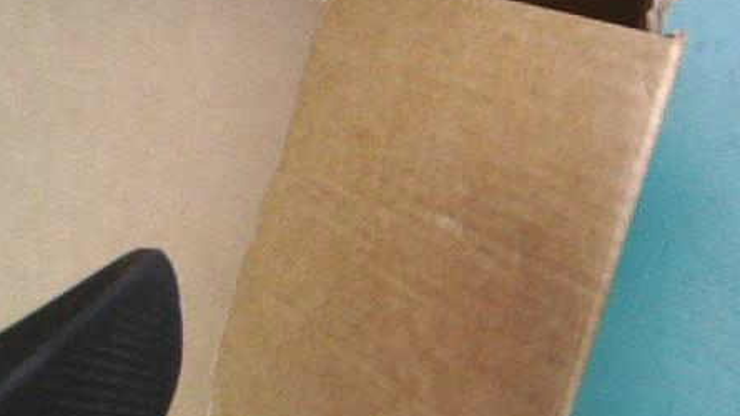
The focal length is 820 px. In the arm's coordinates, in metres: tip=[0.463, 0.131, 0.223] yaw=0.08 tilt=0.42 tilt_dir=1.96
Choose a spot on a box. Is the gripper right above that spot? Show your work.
Box: pixel (251, 47)
Spot straight below the gripper: (535, 214)
Offset right in the image ≈ -0.094 m
Offset up in the image ≈ 0.053 m
Image right, in the arm's axes = (cos(yaw), sin(yaw)) = (cos(0.08), sin(0.08)) = (0.997, 0.080)
Image up, in the arm's axes = (-sin(yaw), cos(yaw)) = (-0.080, 0.997)
Move = offset right × image right + offset up × image up = -0.094 × (0.997, 0.080) + 0.053 × (-0.080, 0.997) = (-0.098, 0.045) m
New position = tip + move = (0.463, 0.131) + (-0.098, 0.045) = (0.365, 0.176) m
Length of the move = √((-0.098)² + 0.045²) = 0.108 m
Lined up (within 0.02 m)? 0.108 ≥ 0.02, so no
